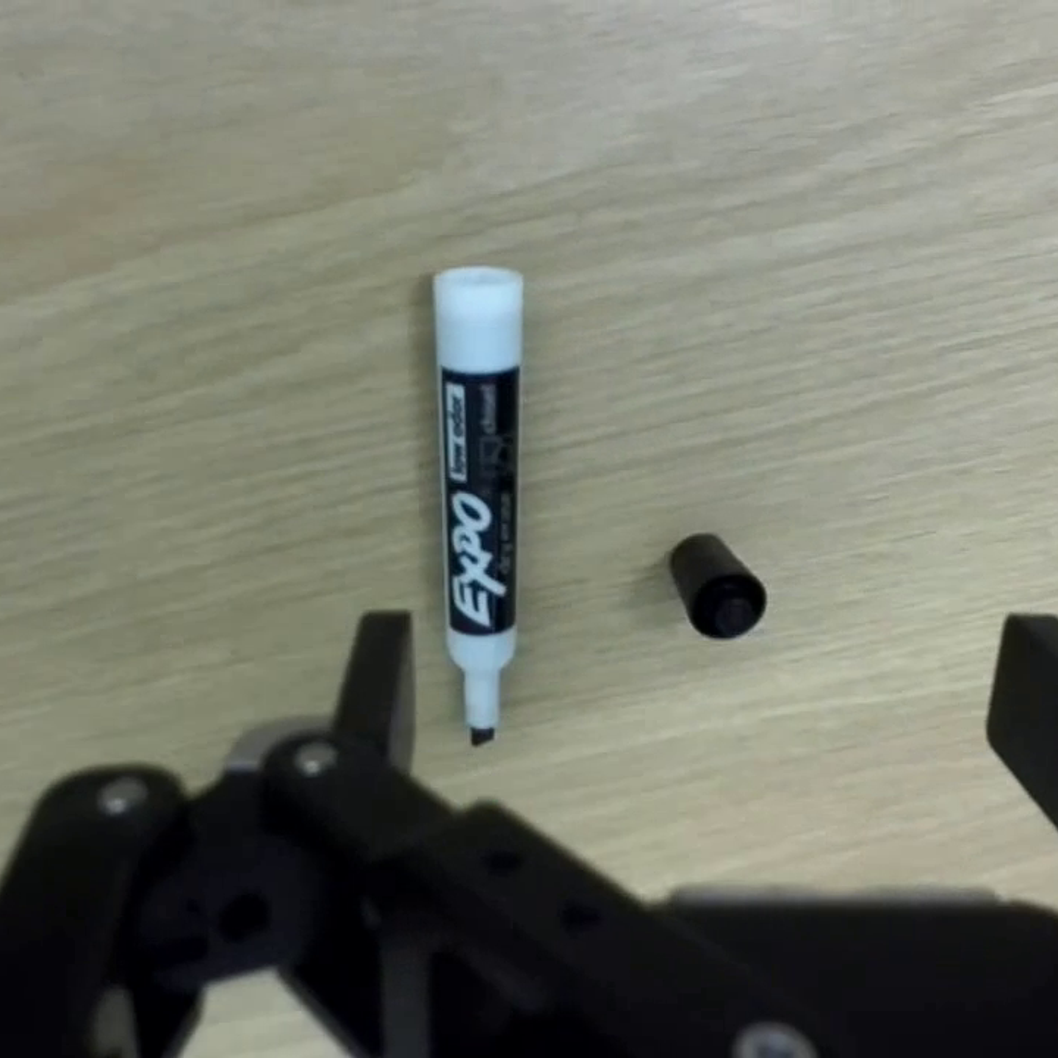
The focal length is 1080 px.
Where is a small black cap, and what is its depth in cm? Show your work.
Position in the image: (720, 592)
Edge pixels: (675, 547), (750, 630)
Apparent size = sqrt((750 - 675)^2 + (630 - 547)^2) = 112 px
True size ≈ 2.7 cm
Depth = focal length * true size / apparent size = 1080 * 2.7 / 112 = 26.0 cm
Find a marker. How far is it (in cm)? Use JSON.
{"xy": [472, 291], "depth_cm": 21.1}
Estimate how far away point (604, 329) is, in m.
0.24
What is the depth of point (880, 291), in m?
0.24
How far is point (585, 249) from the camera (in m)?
0.23
